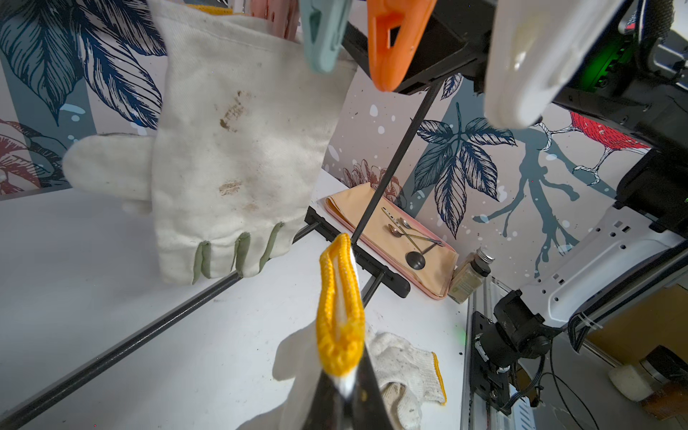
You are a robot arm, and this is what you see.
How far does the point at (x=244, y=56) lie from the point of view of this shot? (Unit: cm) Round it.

15 centimeters

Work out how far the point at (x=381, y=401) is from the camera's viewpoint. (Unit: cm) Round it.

7 centimeters

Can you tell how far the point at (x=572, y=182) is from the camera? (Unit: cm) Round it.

61 centimeters

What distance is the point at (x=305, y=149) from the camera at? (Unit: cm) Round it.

21 centimeters

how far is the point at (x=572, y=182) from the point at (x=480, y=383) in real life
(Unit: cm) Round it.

52 centimeters

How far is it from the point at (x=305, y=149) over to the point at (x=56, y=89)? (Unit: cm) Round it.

46 centimeters

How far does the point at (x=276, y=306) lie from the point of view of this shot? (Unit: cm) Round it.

39 centimeters

